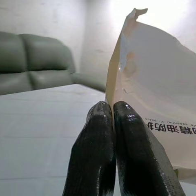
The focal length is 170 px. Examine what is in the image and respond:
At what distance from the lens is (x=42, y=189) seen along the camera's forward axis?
8.58 inches

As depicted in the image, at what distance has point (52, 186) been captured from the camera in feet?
0.734

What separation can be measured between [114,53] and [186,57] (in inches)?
4.04

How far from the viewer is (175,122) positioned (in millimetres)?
136

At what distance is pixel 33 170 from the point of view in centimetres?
24.8

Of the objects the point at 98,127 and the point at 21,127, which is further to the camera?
the point at 21,127

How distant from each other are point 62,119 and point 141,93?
1.070 ft

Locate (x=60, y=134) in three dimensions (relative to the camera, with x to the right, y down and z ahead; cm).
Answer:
(-8.2, 8.1, 36.1)

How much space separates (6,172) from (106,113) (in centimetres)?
23.3

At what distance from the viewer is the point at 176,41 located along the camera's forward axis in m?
0.175

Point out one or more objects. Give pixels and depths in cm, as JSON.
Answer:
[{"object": "packet", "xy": [165, 110], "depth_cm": 14.8}]

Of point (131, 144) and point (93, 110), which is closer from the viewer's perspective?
point (131, 144)

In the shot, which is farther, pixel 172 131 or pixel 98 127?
pixel 172 131

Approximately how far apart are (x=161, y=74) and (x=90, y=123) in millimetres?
120

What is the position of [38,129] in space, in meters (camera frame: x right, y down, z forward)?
(-0.132, 0.071, 0.370)

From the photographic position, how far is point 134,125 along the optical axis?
0.227 feet

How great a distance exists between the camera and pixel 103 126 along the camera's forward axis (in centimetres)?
6.8

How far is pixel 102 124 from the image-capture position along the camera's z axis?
68 mm
